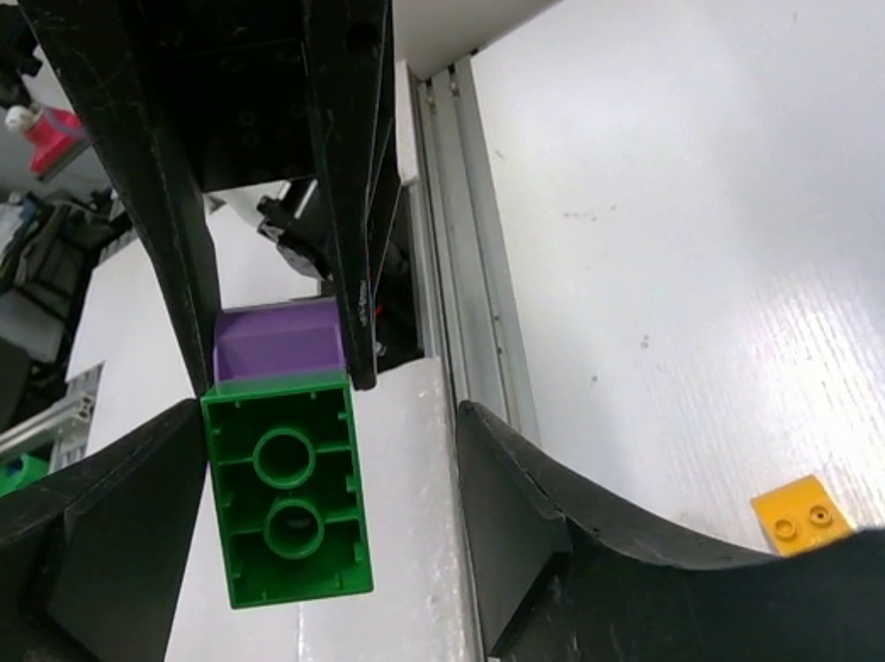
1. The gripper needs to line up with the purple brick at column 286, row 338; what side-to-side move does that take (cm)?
Left 1.1 cm
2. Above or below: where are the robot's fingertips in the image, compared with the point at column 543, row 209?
Below
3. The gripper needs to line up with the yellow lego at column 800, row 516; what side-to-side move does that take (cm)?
Right 21.4 cm
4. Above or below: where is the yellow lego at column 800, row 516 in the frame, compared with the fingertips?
Below
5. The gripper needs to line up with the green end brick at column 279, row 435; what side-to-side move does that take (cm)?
Left 1.1 cm
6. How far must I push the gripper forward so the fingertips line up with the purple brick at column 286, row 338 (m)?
About 0.020 m
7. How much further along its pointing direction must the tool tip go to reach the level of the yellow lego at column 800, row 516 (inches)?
About 2.1 in
